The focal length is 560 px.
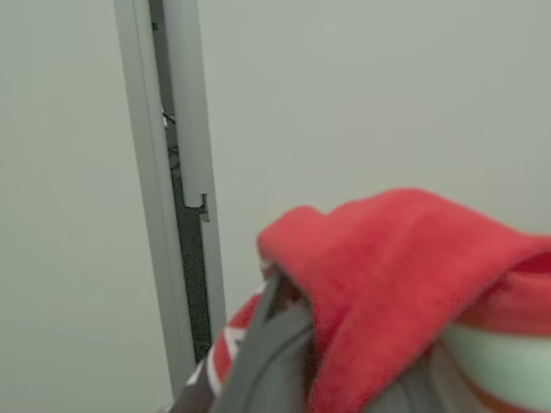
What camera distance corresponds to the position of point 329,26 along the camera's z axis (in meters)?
0.579

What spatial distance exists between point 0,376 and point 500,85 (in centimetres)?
65.0

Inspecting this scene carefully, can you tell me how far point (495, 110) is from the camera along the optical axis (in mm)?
657

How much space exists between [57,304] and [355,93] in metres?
0.391

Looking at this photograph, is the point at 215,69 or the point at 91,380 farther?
the point at 91,380

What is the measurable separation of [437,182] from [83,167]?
402 millimetres

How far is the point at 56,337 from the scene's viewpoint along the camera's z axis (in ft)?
2.032

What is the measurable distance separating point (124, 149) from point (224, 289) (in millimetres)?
195

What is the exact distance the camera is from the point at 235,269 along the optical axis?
650mm

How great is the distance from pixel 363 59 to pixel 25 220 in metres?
0.384

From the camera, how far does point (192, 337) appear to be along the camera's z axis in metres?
0.669

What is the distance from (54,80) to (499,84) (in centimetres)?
48.7

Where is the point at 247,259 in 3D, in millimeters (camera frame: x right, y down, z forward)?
(-32, 62, 646)

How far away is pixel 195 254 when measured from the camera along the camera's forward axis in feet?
2.094

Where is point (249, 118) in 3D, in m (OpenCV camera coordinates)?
(-0.027, -0.092, 0.595)

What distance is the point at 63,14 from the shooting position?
529mm

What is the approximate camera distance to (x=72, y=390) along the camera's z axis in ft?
2.112

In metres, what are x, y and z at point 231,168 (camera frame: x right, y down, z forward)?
(-0.047, -0.040, 0.611)

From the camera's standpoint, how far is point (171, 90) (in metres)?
0.576

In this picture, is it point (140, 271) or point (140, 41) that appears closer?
point (140, 41)
